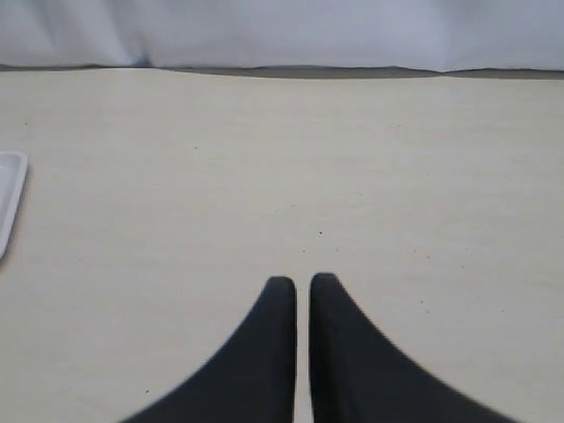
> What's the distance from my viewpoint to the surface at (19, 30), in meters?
0.722
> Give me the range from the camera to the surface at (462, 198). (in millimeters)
444
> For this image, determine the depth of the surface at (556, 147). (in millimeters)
502
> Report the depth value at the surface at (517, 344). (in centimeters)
32.2
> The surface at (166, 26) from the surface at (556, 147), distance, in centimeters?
50.0
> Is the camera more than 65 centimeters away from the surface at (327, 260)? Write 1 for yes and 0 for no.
0
